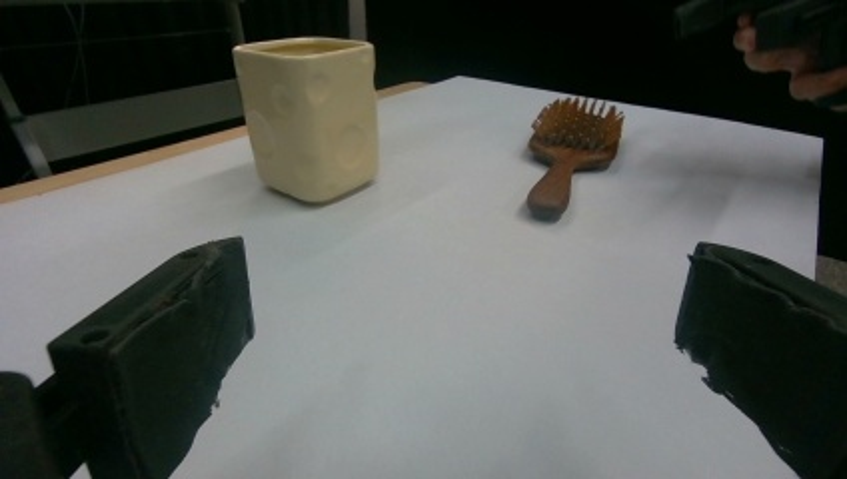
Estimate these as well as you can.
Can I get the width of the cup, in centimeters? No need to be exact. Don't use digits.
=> Ten centimetres.
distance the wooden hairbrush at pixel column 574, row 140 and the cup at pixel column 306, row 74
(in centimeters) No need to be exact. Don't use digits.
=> Twenty-six centimetres.
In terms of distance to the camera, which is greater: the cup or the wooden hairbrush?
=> The wooden hairbrush.
